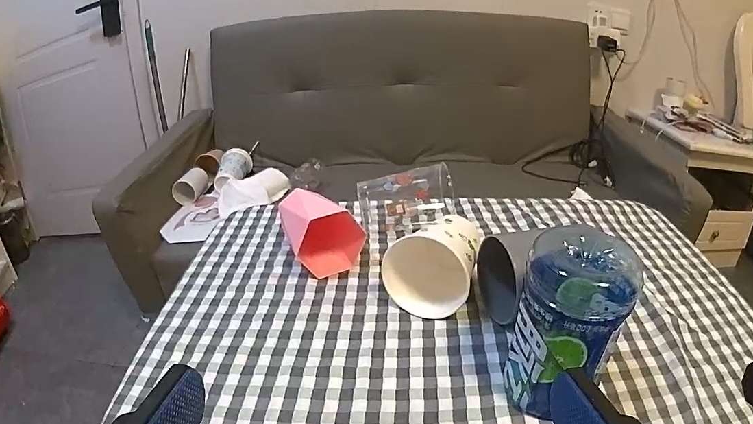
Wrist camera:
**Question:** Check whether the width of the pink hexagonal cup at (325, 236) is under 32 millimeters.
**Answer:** no

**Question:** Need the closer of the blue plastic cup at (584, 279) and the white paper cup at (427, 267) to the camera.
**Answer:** the blue plastic cup

